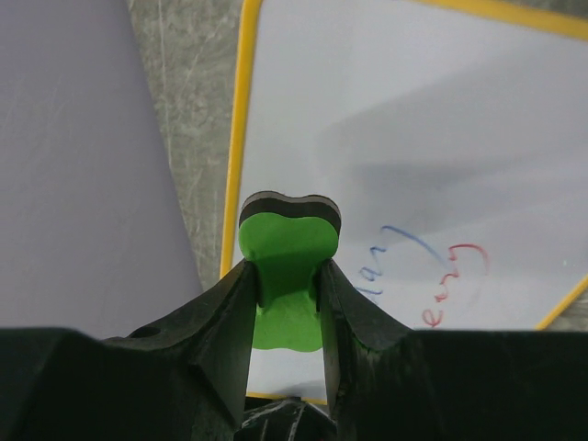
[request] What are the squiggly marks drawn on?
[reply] They are on the white surface of the board.
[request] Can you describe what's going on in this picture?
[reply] A dark gripper is holding a green object with a dark top edge above a white board with a yellow border. The board has some blue and red squiggly marks on it. Around it are a mottled grey surface and a plain grey area on the left.
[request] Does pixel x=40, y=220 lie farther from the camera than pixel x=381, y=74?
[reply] Yes.
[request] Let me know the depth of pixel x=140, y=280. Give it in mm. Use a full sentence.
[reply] Seen from the camera, pixel x=140, y=280 lies at a depth of 631 millimetres.
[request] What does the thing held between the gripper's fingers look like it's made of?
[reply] It looks like a soft material such as foam or felt, though it's hard to be certain.
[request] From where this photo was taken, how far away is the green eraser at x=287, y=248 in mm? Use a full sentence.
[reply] The camera sees the green eraser at x=287, y=248 at a depth of 132 millimetres.
